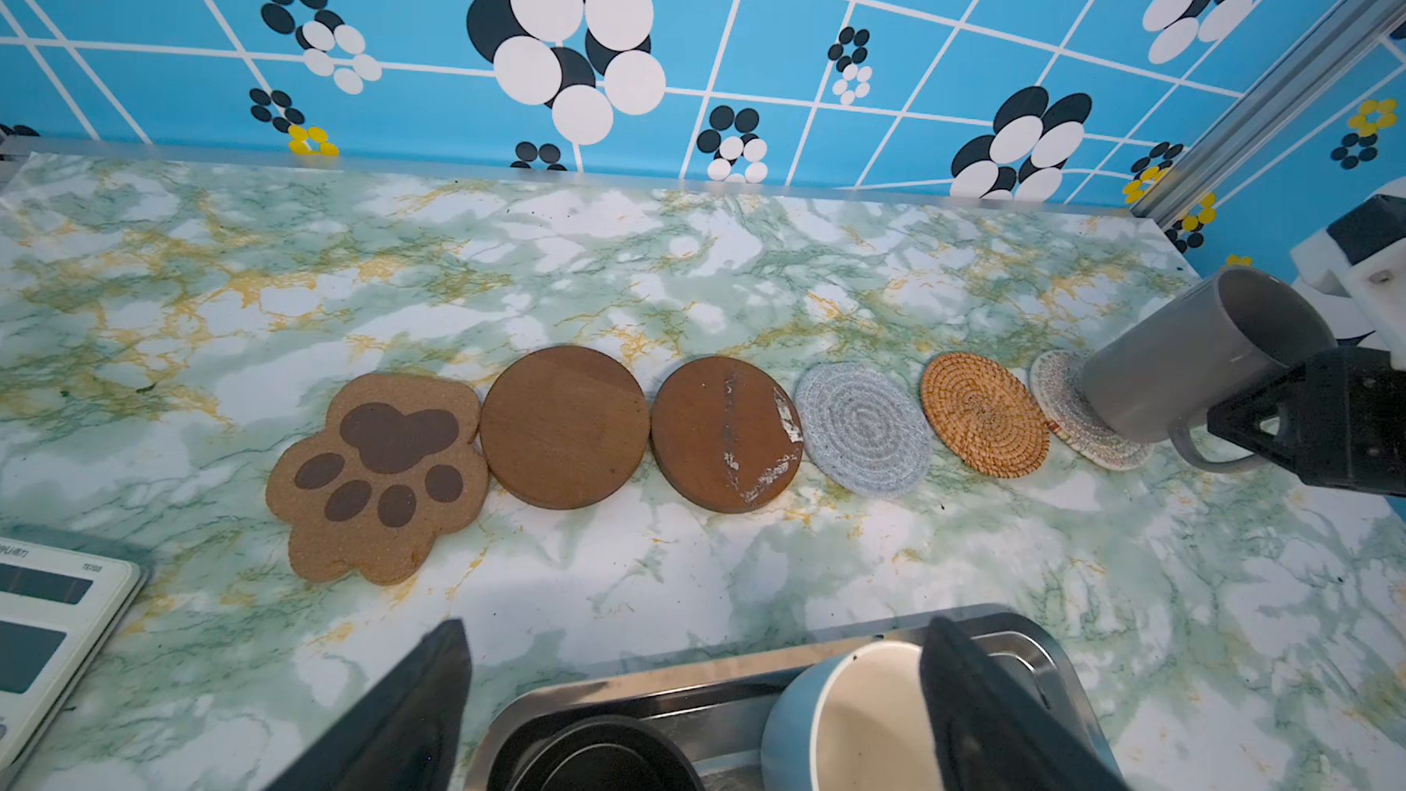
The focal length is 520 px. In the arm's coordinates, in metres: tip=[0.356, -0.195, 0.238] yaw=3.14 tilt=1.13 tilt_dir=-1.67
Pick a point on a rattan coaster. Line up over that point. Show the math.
Rattan coaster: at (983, 412)
Where the gripper would land: (602, 729)
Error right in the picture: about 0.287 m
Error up in the picture: about 0.196 m
Picture right, in the arm's axes = (cos(yaw), sin(yaw)) = (cos(3.14), sin(3.14)) = (-1.000, 0.002)
Picture up, in the arm's axes = (-sin(yaw), cos(yaw)) = (-0.002, -1.000)
Move = error right * picture right + error up * picture up = 0.287 * (-1.000, 0.002) + 0.196 * (-0.002, -1.000) = (-0.287, -0.195) m
New position = tip + move = (0.356, -0.195) + (-0.287, -0.195) = (0.069, -0.390) m
Length of the move = sqrt((-0.287)^2 + (-0.195)^2) = 0.347 m
Lined up before the move (within 0.02 m)? 0.347 >= 0.02, so no
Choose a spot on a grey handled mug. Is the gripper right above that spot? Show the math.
Grey handled mug: at (1144, 403)
Where the gripper would land: (602, 729)
Error right in the picture: about 0.378 m
Error up in the picture: about 0.183 m
Picture right, in the arm's axes = (cos(yaw), sin(yaw)) = (cos(3.14), sin(3.14)) = (-1.000, 0.002)
Picture up, in the arm's axes = (-sin(yaw), cos(yaw)) = (-0.002, -1.000)
Move = error right * picture right + error up * picture up = 0.378 * (-1.000, 0.002) + 0.183 * (-0.002, -1.000) = (-0.378, -0.182) m
New position = tip + move = (0.356, -0.195) + (-0.378, -0.182) = (-0.022, -0.377) m
Length of the move = sqrt((-0.378)^2 + (-0.182)^2) = 0.420 m
Lined up (within 0.02 m)? 0.420 >= 0.02, so no
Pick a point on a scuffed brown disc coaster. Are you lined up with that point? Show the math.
Scuffed brown disc coaster: at (725, 423)
Where the gripper would land: (602, 729)
Error right in the picture: about 0.070 m
Error up in the picture: about 0.165 m
Picture right, in the arm's axes = (cos(yaw), sin(yaw)) = (cos(3.14), sin(3.14)) = (-1.000, 0.002)
Picture up, in the arm's axes = (-sin(yaw), cos(yaw)) = (-0.002, -1.000)
Move = error right * picture right + error up * picture up = 0.070 * (-1.000, 0.002) + 0.165 * (-0.002, -1.000) = (-0.070, -0.165) m
New position = tip + move = (0.356, -0.195) + (-0.070, -0.165) = (0.286, -0.360) m
Length of the move = sqrt((-0.070)^2 + (-0.165)^2) = 0.179 m
Lined up (within 0.02 m)? 0.179 >= 0.02, so no
